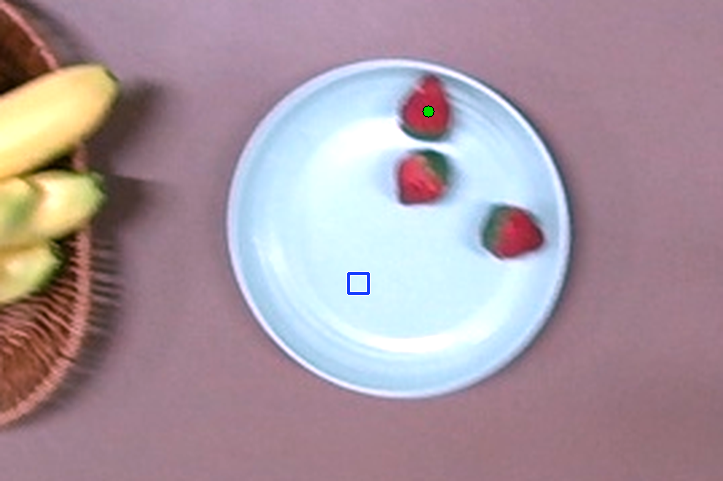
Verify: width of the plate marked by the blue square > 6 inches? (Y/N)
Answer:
Y
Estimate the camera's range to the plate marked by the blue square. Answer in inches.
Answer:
25 inches
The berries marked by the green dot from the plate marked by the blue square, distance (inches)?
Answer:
5 inches
